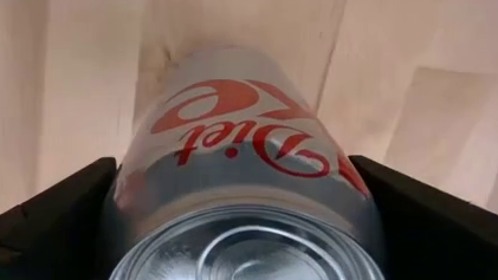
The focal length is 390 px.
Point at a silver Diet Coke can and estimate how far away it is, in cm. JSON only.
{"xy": [237, 162], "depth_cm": 7.6}
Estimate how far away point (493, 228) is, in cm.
6.4
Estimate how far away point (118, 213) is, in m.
0.079
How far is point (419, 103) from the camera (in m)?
0.201
